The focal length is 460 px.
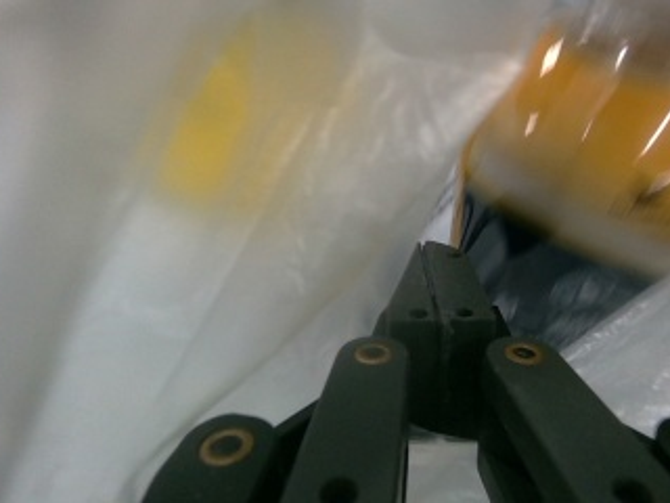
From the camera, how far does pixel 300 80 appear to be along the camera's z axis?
29.6cm

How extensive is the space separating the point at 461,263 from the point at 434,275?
0.58 inches

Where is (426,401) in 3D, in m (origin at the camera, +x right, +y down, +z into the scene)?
(0.016, 0.027, 0.079)

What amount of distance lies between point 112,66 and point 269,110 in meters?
0.121

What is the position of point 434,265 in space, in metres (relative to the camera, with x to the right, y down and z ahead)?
(0.023, 0.003, 0.105)

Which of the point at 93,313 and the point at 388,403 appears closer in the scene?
the point at 388,403

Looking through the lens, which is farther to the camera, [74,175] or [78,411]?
[74,175]

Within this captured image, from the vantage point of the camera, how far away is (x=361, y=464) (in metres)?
0.050

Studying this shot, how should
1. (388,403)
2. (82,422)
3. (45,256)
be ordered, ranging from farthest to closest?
(45,256) → (82,422) → (388,403)

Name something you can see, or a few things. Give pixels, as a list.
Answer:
- bottle (627,147)

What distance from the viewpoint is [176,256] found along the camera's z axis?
0.765 ft

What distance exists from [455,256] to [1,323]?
0.619ft

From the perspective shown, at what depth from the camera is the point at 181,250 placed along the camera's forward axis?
23.5cm

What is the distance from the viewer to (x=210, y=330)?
0.215m

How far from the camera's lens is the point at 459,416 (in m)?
0.079

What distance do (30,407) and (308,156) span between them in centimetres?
17.4

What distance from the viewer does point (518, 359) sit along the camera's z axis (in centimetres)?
6.8

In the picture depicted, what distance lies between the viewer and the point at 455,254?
0.383 feet
